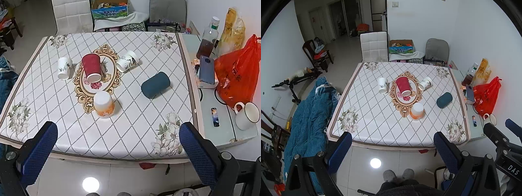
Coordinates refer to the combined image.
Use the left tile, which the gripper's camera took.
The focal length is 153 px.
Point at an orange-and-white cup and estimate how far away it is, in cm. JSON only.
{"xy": [104, 103], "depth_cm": 54.0}
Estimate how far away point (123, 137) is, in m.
0.536
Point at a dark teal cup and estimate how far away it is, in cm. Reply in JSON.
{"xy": [155, 85], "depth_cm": 61.4}
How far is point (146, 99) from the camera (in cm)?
63.4
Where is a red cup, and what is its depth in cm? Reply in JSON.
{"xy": [92, 67], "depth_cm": 68.0}
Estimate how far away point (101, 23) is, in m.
1.341
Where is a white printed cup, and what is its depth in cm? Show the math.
Position in the image: (128, 61)
Edges: (118, 70), (136, 54)
Apparent size = sqrt((136 - 118)^2 + (70 - 54)^2) = 24 px
Physical size ≈ 11.7 cm
Distance = focal length * physical size / apparent size = 153 * 11.7 / 24 = 74.6 cm
